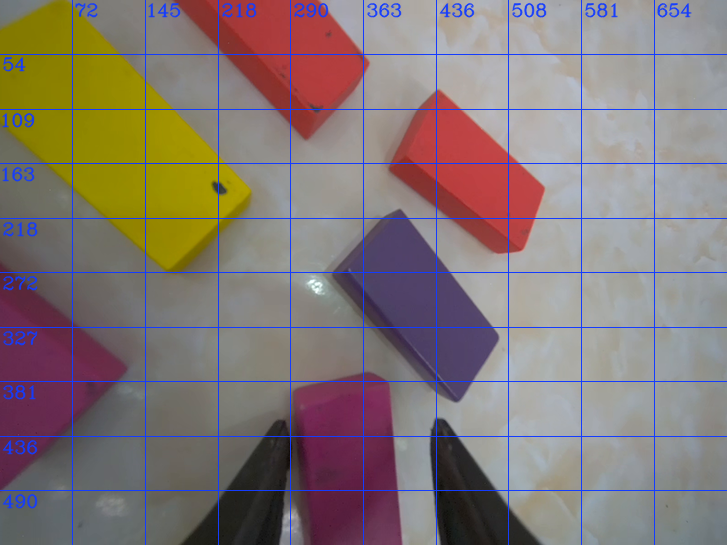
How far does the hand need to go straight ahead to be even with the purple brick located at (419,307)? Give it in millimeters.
22 millimetres forward.
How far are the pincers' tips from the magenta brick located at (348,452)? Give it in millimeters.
That's about 12 millimetres.
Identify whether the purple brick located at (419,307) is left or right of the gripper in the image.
My answer: right.
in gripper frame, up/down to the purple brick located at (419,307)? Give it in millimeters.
Looks like 31 millimetres up.
